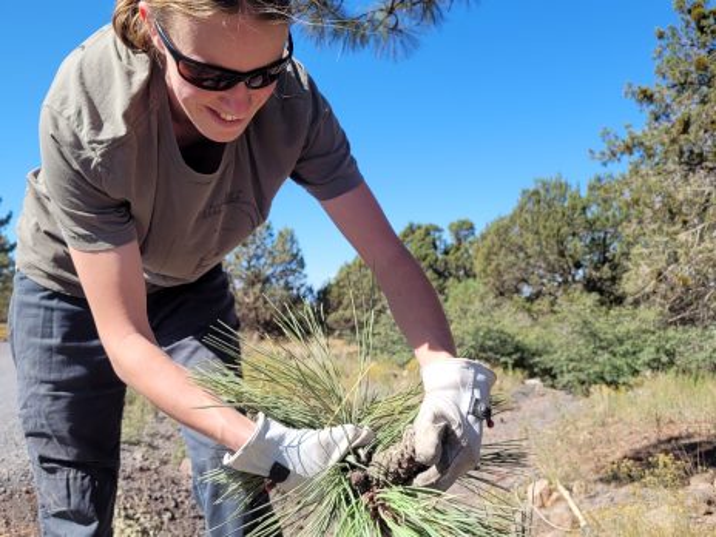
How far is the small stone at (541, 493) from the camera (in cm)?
307.7
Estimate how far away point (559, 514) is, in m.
2.65
